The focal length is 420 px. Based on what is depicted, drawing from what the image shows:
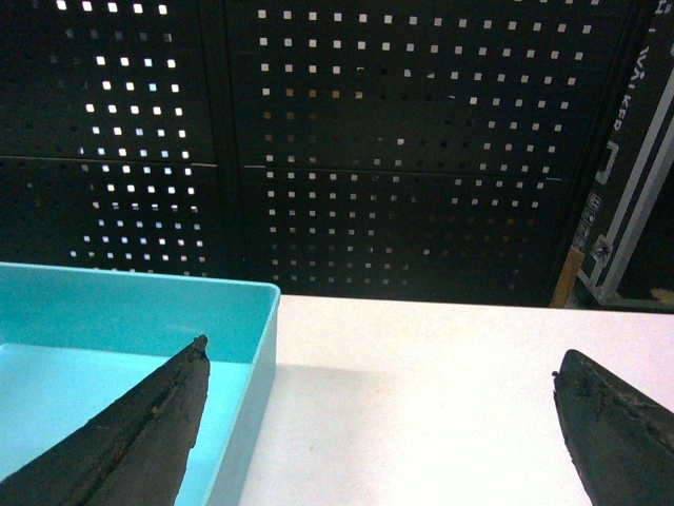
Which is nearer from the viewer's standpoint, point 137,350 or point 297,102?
point 137,350

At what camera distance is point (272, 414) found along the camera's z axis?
1.280ft

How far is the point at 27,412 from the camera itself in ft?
1.268

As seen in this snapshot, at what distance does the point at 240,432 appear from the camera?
0.287 meters

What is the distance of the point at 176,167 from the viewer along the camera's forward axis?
29.16 inches

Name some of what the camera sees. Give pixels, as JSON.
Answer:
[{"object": "blue box", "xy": [252, 406]}]

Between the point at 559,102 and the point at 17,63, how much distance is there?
86.3 cm

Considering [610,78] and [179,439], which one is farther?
[610,78]

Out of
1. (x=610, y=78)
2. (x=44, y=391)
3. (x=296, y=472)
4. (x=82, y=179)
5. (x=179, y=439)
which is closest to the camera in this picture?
(x=179, y=439)

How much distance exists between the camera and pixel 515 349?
473mm

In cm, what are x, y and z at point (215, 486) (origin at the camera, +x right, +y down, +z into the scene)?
(-7.1, 12.4, 23.1)

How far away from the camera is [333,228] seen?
801 millimetres

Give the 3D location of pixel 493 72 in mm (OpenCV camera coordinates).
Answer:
(234, -299, 659)

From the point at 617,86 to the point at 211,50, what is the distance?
0.641m

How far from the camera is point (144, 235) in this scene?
814 millimetres

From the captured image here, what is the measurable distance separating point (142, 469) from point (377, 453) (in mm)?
321

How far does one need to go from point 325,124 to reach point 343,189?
119 millimetres

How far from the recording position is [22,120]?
701 millimetres
